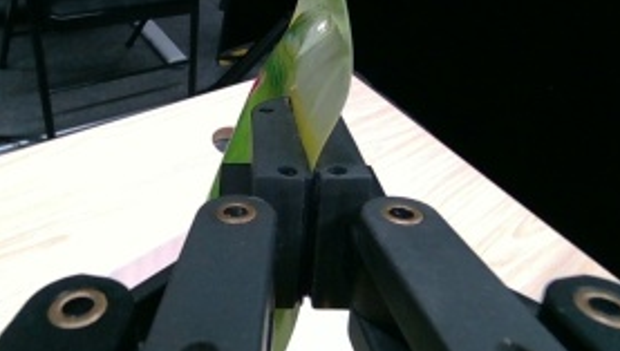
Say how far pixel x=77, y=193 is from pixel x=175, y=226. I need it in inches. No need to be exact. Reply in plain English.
Estimated: 4 in.
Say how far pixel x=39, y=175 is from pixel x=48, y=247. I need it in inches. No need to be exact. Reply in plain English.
Estimated: 3 in.
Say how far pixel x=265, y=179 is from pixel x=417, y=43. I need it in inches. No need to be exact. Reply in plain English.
Estimated: 41 in.
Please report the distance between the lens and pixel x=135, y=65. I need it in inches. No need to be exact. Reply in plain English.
Looks like 62 in.
